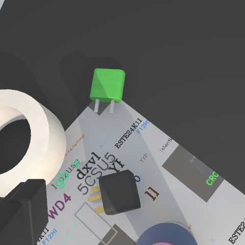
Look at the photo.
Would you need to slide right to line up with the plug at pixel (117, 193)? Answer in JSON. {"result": false}
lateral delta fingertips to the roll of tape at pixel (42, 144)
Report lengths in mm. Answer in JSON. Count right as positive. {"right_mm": -117}
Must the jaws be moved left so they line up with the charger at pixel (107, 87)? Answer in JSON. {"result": true}
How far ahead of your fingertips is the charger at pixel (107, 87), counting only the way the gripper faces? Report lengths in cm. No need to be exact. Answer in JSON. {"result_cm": 25}
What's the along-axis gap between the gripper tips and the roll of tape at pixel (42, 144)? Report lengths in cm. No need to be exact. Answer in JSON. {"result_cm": 20}
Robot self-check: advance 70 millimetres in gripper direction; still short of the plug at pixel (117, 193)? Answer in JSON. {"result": true}
